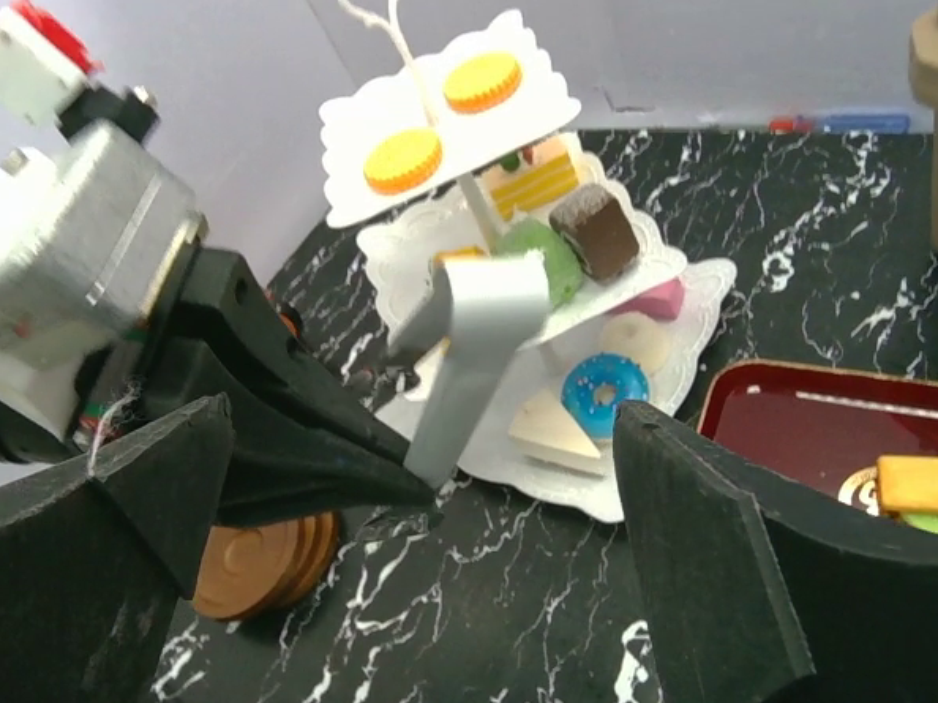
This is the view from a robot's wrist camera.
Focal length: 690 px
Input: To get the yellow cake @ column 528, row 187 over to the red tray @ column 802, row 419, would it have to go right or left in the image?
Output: right
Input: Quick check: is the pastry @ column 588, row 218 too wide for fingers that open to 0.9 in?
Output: yes
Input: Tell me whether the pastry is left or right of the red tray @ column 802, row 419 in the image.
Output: left
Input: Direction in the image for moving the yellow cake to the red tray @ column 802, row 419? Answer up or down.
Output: down
